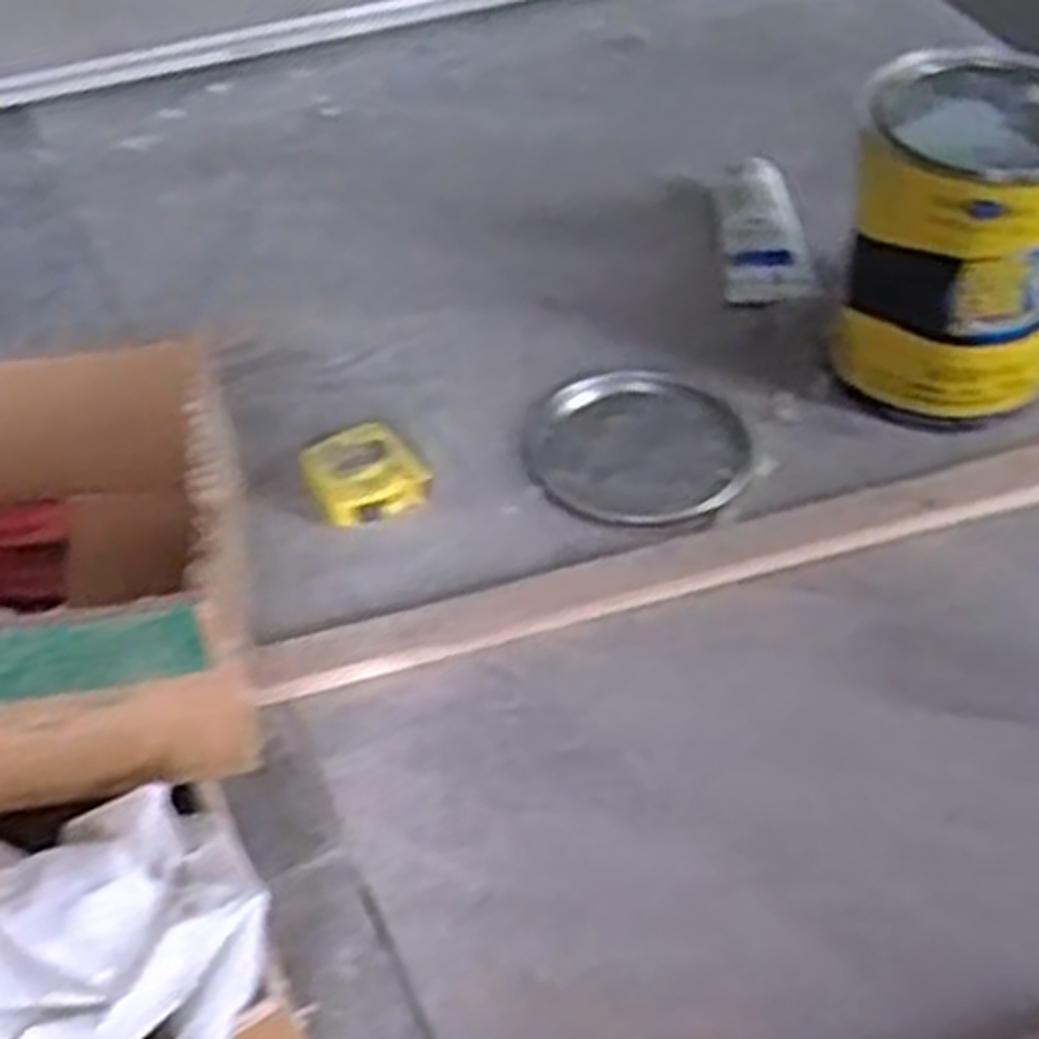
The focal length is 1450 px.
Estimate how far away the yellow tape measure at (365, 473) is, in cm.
84.0
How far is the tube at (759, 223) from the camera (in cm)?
100.2
